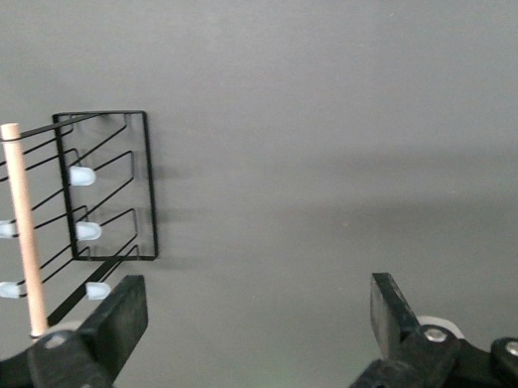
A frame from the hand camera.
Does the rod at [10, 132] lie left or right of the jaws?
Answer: Left
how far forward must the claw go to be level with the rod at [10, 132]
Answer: 21.2 centimeters
